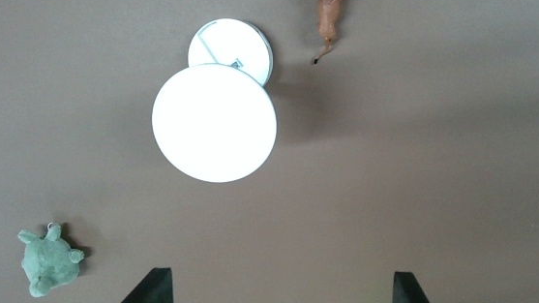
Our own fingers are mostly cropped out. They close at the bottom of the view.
To bring the tool in line with the white stand near (215,114), nudge it left.
To point right at the white stand near (215,114), the image-frame shift for the gripper is up.
